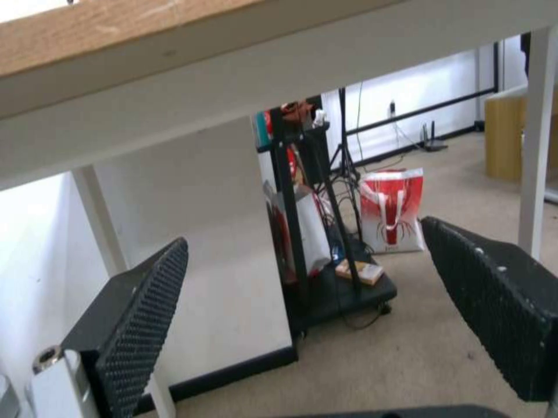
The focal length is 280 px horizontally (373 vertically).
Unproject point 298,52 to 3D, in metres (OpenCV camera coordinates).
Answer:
(0.015, -0.106, 0.240)

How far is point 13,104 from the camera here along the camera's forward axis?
0.202 metres

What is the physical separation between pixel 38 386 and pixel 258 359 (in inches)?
39.38

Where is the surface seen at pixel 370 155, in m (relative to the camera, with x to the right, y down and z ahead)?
(0.979, -0.507, 3.084)

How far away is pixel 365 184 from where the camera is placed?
1423mm

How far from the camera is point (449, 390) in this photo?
78.1 centimetres

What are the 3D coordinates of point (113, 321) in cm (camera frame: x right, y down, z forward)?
(-4.4, 2.0, 7.4)

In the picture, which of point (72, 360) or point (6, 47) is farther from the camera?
point (6, 47)

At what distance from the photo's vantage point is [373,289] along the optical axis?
3.603ft

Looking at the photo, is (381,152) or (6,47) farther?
(381,152)

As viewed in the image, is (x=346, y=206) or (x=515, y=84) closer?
(x=346, y=206)

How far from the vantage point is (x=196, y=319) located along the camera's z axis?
0.942 m

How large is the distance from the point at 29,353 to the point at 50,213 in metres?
0.369

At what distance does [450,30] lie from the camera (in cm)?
25.8

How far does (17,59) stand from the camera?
0.162m

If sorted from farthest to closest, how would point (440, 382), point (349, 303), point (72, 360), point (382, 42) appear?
point (349, 303) > point (440, 382) > point (382, 42) > point (72, 360)

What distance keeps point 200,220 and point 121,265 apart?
0.236 m

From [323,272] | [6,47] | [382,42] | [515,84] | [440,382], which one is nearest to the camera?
[6,47]

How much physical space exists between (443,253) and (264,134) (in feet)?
3.108

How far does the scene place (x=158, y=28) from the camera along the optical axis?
0.547 feet

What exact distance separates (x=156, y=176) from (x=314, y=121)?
0.581 meters

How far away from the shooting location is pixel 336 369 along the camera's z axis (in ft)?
3.085

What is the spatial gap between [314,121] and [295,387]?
0.710 meters
